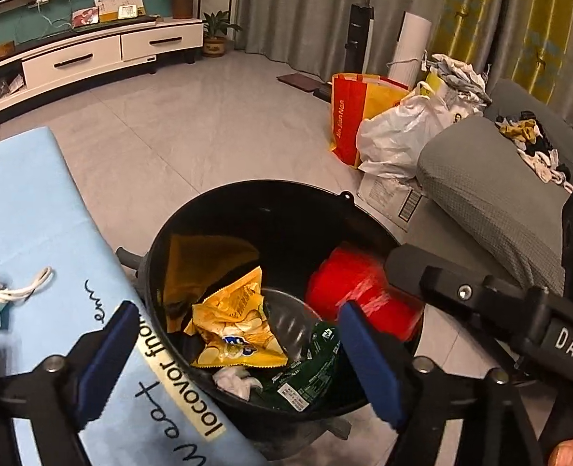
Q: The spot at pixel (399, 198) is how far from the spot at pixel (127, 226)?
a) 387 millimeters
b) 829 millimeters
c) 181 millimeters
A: b) 829 millimeters
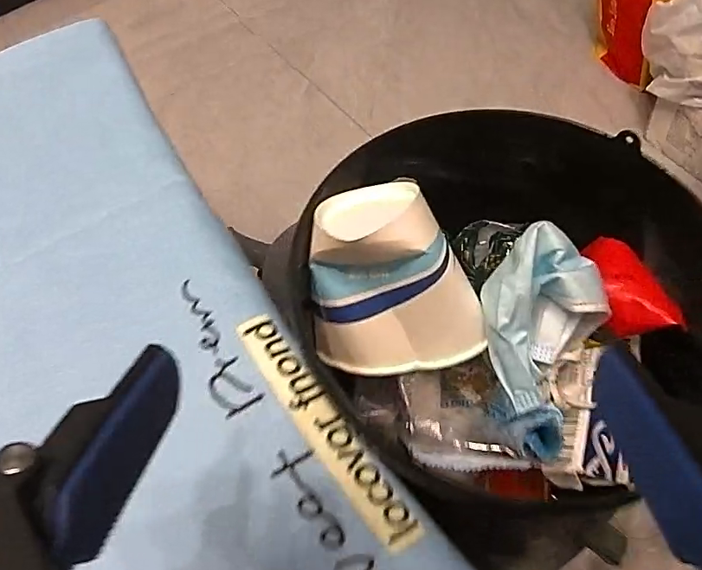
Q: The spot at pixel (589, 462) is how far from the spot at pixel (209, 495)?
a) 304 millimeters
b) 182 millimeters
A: b) 182 millimeters
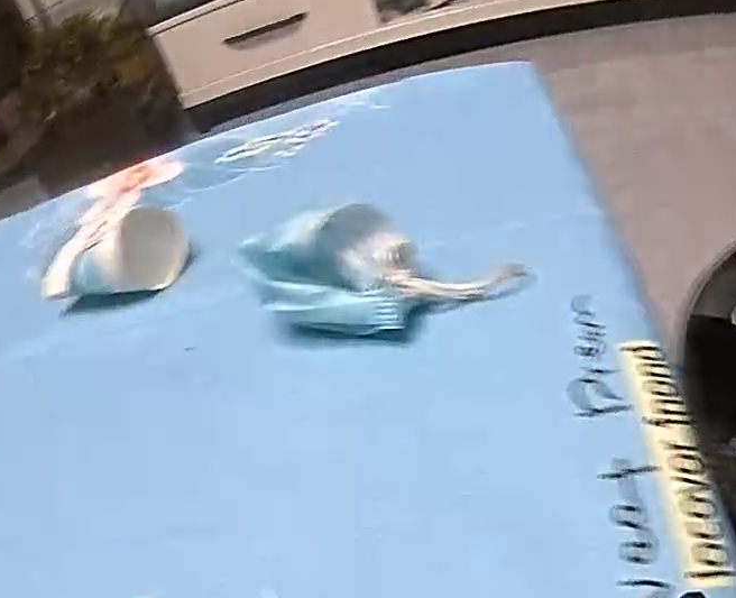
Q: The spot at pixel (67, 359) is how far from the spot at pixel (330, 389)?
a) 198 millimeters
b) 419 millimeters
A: a) 198 millimeters
